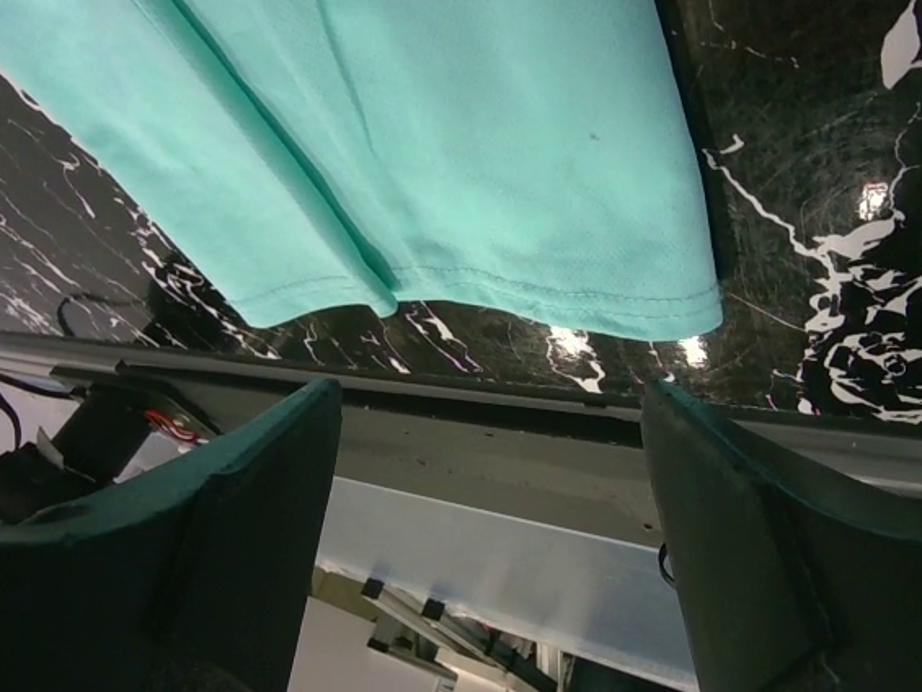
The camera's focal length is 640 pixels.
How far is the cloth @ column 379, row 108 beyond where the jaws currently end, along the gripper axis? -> About 8.4 centimetres, forward only.
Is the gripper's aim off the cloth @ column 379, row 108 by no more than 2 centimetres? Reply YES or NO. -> NO
